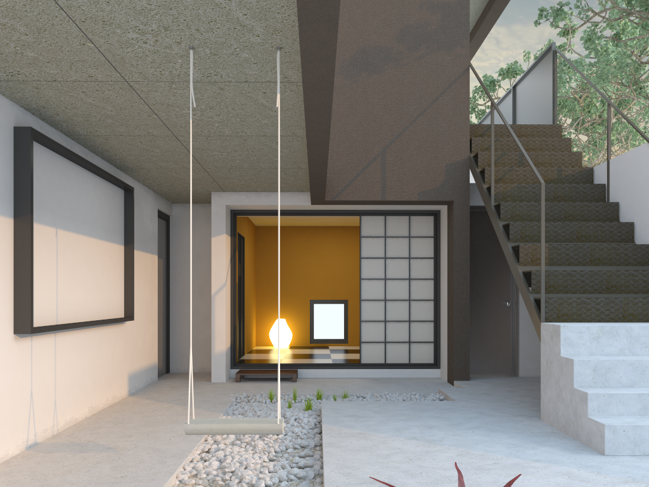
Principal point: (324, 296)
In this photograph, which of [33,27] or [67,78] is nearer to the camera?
[33,27]

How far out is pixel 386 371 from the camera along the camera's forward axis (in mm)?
6815

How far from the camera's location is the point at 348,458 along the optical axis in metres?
3.20

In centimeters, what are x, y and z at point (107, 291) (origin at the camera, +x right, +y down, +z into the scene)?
(-192, -4, 495)

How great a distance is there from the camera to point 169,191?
641 cm

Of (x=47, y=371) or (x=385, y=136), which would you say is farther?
(x=385, y=136)

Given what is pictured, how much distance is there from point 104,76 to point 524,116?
6.17m

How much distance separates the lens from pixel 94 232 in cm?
467

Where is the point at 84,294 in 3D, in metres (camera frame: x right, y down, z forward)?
(-1.91, -0.01, 4.46)

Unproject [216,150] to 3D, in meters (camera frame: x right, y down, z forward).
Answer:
(-0.89, -1.20, 4.60)

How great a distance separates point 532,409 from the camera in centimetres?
458

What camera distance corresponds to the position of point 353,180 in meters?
6.13

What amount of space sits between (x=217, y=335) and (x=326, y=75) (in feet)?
13.9

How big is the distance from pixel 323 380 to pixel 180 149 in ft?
10.4

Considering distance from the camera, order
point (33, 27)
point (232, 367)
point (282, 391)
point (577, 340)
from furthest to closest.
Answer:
point (232, 367)
point (282, 391)
point (577, 340)
point (33, 27)

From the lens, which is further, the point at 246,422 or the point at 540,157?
the point at 540,157

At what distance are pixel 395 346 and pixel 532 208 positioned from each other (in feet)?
8.12

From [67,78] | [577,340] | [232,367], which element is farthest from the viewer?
[232,367]

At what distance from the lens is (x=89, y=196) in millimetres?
4564

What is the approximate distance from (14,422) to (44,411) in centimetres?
38

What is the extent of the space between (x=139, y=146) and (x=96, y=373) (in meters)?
1.93

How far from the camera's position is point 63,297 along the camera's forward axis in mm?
4088

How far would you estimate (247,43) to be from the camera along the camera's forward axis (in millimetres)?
2649
